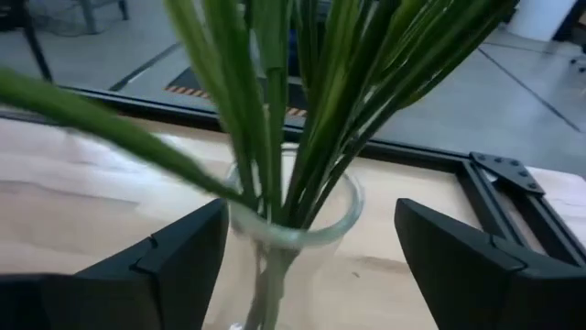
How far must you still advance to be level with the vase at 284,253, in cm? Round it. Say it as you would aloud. One centimetre.
